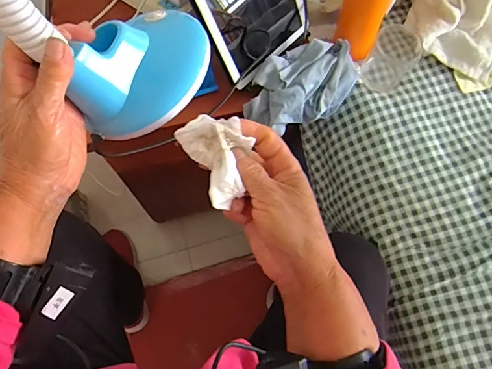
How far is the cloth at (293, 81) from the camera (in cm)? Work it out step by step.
Edges: (243, 112), (357, 66)
Real size ≈ 18.5 cm
Apparent size = √((357 - 243)² + (112 - 66)²) = 123 px
Focal length ≈ 400 px
Depth = focal length × real size / apparent size = 400 × 18.5 / 123 = 60.2 cm
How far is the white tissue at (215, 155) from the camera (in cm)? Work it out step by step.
Edges: (199, 114), (244, 195)
Real size ≈ 7.6 cm
Apparent size = √((244 - 199)² + (195 - 114)²) = 93 px
Depth = focal length × real size / apparent size = 400 × 7.6 / 93 = 32.7 cm
